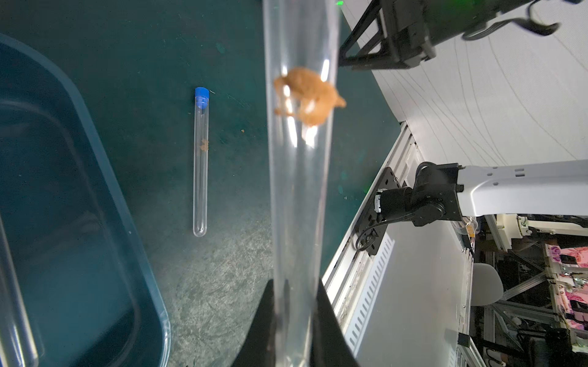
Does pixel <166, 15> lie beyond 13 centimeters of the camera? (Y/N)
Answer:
Y
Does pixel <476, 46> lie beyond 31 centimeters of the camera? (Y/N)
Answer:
Y
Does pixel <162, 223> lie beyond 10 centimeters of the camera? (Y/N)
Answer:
Y
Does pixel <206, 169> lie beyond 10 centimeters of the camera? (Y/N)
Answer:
Y
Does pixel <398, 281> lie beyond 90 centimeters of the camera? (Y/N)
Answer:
N
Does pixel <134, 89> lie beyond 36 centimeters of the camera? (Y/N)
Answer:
N
